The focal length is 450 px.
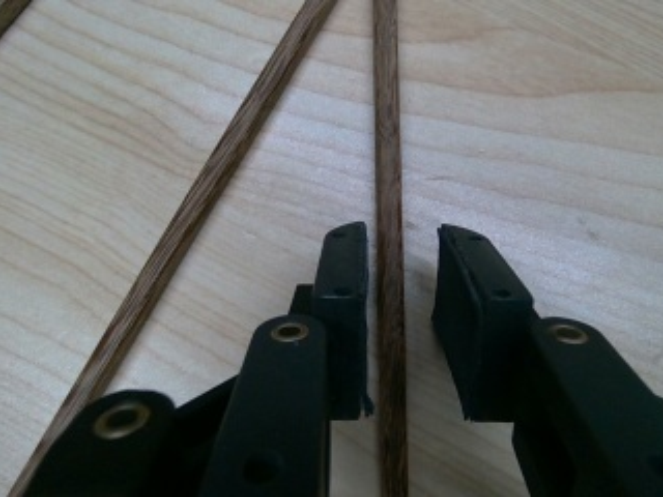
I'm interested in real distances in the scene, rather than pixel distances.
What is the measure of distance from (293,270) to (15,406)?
0.071 meters

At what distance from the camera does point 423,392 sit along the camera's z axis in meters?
0.104

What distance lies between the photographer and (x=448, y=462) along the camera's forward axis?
10.0 centimetres

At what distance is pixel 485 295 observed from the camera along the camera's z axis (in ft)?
0.231

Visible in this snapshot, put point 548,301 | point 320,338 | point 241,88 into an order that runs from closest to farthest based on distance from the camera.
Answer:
point 320,338 < point 548,301 < point 241,88

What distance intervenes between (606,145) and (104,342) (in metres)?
0.141

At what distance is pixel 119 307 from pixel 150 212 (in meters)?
0.025

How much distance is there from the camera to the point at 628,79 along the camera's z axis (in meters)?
0.125

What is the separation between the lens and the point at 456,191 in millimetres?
118

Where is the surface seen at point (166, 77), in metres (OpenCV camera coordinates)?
(-0.047, -0.049, 0.133)

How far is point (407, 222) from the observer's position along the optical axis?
0.116 m

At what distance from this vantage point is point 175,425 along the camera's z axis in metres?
0.060

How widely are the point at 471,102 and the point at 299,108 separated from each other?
0.160 feet

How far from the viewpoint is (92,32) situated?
0.456 ft

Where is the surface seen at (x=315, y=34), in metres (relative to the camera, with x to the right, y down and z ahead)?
(-0.004, -0.064, 0.135)

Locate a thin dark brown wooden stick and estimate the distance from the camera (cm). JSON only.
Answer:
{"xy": [388, 156], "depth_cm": 12.2}

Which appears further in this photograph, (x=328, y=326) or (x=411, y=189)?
(x=411, y=189)
